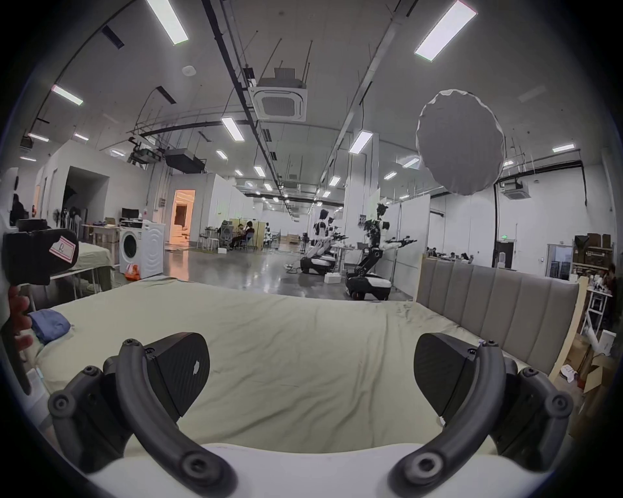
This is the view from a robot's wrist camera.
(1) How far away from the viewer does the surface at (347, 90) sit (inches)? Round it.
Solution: Approximately 159 inches.
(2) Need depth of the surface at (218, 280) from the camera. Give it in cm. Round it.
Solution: 288 centimeters from the camera.
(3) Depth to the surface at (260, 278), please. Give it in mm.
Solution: It's 3487 millimeters away.
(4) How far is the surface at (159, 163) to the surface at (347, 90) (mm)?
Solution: It comes to 7659 millimeters.
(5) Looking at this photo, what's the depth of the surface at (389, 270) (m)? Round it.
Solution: It's 3.78 meters away.
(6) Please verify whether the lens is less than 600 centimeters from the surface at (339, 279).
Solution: Yep
